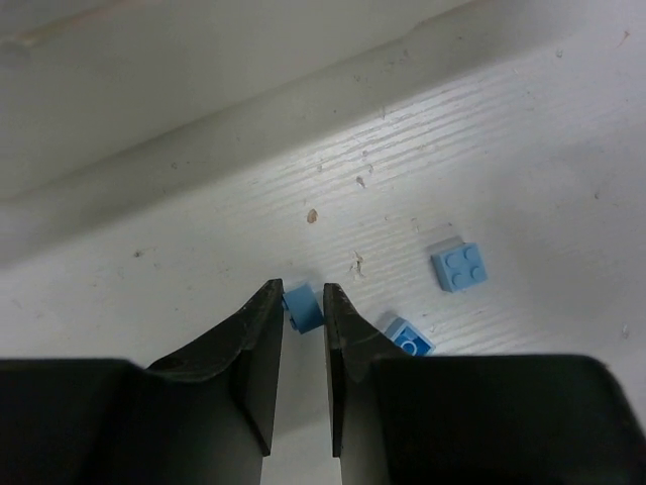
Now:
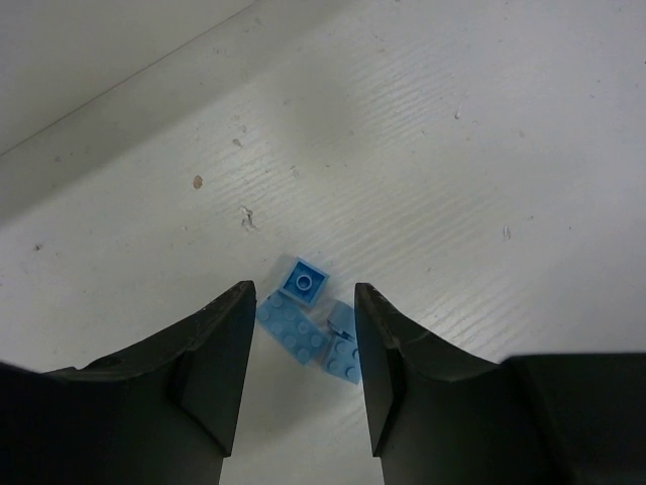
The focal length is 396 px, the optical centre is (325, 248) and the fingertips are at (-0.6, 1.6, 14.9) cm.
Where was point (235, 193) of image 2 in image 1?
[349, 235]
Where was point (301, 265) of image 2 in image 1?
[409, 331]
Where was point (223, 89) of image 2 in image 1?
[356, 121]
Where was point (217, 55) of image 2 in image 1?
[357, 83]
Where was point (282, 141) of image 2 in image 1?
[408, 189]
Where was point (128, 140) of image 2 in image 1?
[248, 158]
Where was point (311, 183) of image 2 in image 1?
[430, 240]
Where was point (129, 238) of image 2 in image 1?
[231, 263]
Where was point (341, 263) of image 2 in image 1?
[446, 332]
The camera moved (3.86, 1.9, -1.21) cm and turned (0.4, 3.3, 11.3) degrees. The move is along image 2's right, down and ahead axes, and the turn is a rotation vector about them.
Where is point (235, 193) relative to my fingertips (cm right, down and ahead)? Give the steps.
In image 1: (349, 235)
Lens distortion: small
Corrected for the turn = (349, 235) rotated by (-0.4, -3.3, -11.3) degrees = (324, 236)
Shift in x = 324 − 235 = 89 px
Pixels from centre = 324 − 325 = -1 px
Depth = (focal length × move right − pixels from centre × move ahead) / shift = (396 × 3.86 − (-1) × (-1.21)) / 89 = (1528.56 − 1.21) / 89 = 1527.35 / 89 = 17.2 cm
Right of the camera = (x − centre x) × depth / focal length = (235 − 325) × 17.2 / 396 = -3.9 cm
Down from the camera = (y − centre y) × depth / focal length = (193 − 248) × 17.2 / 396 = -2.4 cm
Offset = (right, down, depth) − fingertips = (-3.9, -2.4, 17.2) − (-0.6, 1.6, 14.9) = (-3.3, -4.0, 2.3) cm
If I closed now, would that point be between the fingertips? no
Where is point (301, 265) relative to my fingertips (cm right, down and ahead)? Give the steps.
In image 1: (409, 331)
Lens distortion: small
Corrected for the turn = (409, 331) rotated by (-0.4, -3.3, -11.3) degrees = (400, 317)
Shift in x = 400 − 301 = 99 px
Pixels from centre = 400 − 325 = 75 px
Depth = (focal length × move right − pixels from centre × move ahead) / shift = (396 × 3.86 − 75 × (-1.21)) / 99 = (1528.56 − (-90.75)) / 99 = 1619.31 / 99 = 16.4 cm
Right of the camera = (x − centre x) × depth / focal length = (301 − 325) × 16.4 / 396 = -1.0 cm
Down from the camera = (y − centre y) × depth / focal length = (265 − 248) × 16.4 / 396 = 0.7 cm
Offset = (right, down, depth) − fingertips = (-1.0, 0.7, 16.4) − (-0.6, 1.6, 14.9) = (-0.4, -0.9, 1.5) cm
If I closed now, would that point be between the fingertips? no
